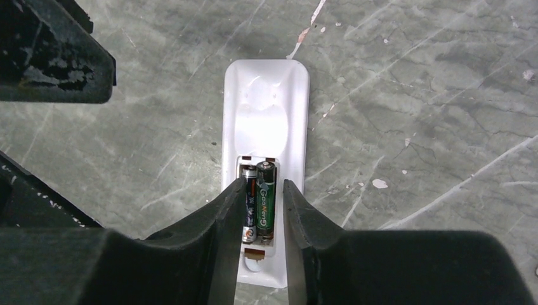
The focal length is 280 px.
The camera's distance to the battery @ (266, 180) comes out to 15 cm.
